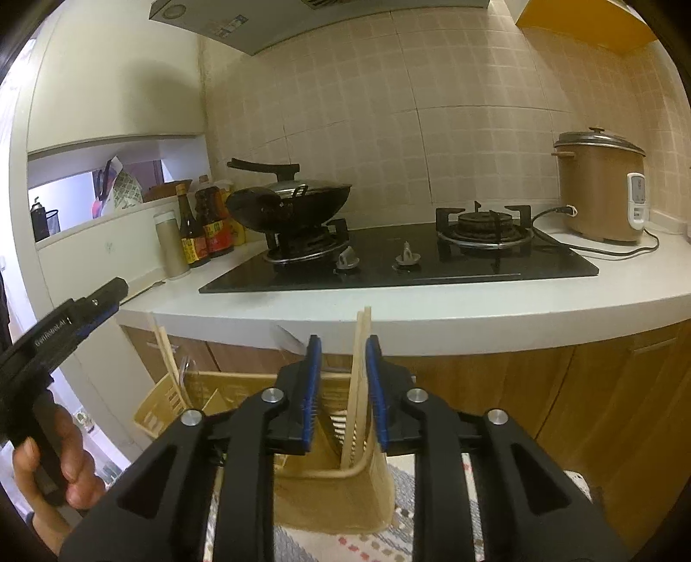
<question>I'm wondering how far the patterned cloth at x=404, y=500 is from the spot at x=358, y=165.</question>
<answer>roughly 83.8 centimetres</answer>
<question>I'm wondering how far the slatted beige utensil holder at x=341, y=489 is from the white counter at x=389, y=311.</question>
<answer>roughly 21.9 centimetres</answer>
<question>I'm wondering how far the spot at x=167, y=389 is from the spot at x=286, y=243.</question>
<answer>roughly 47.5 centimetres</answer>
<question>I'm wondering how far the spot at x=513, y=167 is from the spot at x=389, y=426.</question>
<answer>roughly 86.4 centimetres</answer>
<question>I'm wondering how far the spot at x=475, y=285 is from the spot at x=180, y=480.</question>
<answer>roughly 35.2 centimetres</answer>
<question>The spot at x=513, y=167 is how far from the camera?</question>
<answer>roughly 64.5 centimetres</answer>
